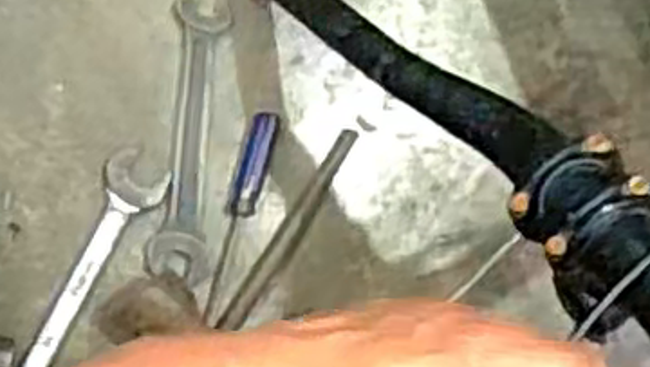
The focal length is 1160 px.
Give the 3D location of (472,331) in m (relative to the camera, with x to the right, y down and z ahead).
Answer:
(0.048, 0.049, 0.393)

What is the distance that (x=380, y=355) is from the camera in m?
0.372

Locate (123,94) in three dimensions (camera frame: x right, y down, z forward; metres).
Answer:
(-0.110, -0.049, 0.627)

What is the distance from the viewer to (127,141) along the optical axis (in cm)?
62.3

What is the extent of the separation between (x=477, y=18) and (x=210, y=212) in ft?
0.637

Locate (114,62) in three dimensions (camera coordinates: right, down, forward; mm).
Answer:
(-116, -67, 628)

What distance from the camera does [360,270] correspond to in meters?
0.653

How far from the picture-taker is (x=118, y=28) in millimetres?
629

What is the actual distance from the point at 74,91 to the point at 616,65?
12.35 inches

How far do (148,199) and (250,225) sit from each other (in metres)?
0.057

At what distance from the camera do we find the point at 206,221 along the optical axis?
2.054 ft

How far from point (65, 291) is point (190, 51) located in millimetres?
148

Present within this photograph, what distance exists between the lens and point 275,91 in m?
0.640

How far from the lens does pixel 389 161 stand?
26.24 inches

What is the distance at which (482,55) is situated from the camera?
0.679 meters

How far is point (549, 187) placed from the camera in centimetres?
47.1

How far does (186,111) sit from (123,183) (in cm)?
5.3
